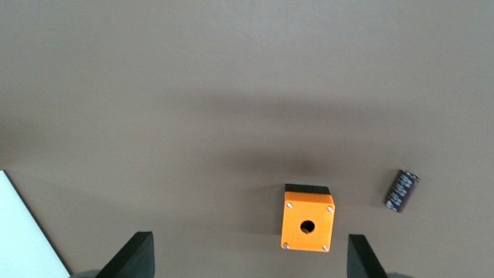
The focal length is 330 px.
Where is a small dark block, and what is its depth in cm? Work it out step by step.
Location: (401, 189)
Endpoints: (391, 210), (409, 173)
Apparent size = √((409 - 391)² + (210 - 173)²) = 41 px
Physical size ≈ 6.3 cm
Distance = focal length · physical size / apparent size = 330 · 6.3 / 41 = 50.7 cm
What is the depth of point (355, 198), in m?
0.532
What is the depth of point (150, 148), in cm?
52.1
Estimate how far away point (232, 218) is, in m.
0.545
